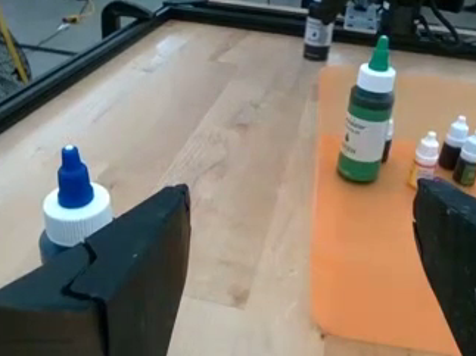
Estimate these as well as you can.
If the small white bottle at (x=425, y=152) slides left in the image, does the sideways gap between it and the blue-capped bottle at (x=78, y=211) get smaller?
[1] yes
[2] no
[1] yes
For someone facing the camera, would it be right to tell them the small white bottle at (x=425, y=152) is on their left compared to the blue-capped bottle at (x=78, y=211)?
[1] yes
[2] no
[1] yes
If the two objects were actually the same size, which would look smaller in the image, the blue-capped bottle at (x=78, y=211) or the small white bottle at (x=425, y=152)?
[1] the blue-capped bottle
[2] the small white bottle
[2] the small white bottle
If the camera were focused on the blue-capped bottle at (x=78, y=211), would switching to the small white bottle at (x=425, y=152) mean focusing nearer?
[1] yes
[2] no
[2] no
